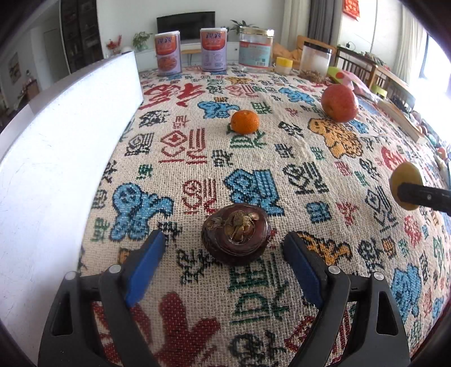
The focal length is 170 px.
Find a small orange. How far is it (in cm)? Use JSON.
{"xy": [245, 121], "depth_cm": 18.1}
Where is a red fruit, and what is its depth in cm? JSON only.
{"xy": [338, 101], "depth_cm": 19.8}
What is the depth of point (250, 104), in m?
0.243
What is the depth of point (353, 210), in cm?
13.2
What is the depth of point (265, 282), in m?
0.100
